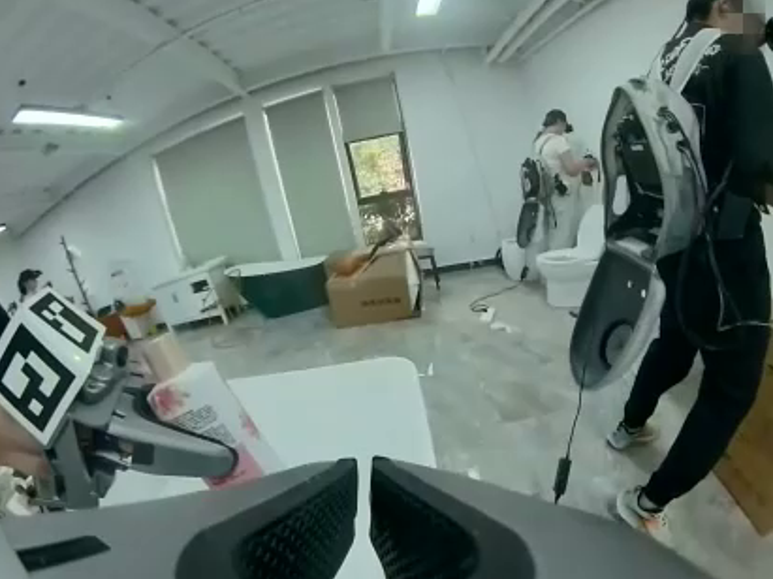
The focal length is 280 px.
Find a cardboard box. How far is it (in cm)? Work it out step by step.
Pixel: (380, 292)
Endpoints: (330, 295), (421, 279)
Span in the image = sqrt((421 - 330)^2 + (295 - 279)^2) = 92 px
Actual span ≈ 79.9 cm
Depth = focal length * actual span / span in the image = 280 * 79.9 / 92 = 243.2 cm
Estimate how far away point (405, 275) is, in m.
2.339
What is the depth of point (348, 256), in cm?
281.0
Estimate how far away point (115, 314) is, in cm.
338.4
